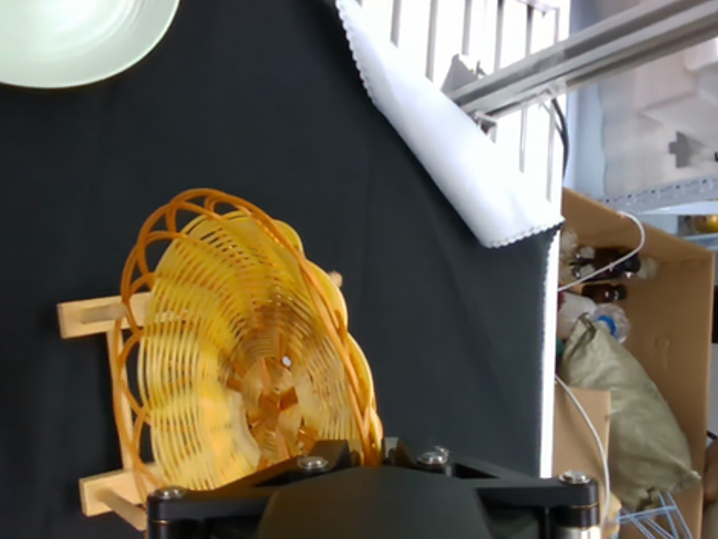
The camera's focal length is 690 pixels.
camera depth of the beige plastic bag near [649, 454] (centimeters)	157.4
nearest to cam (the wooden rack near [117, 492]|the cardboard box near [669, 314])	wooden rack
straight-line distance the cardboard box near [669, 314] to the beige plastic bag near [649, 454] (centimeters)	44.3
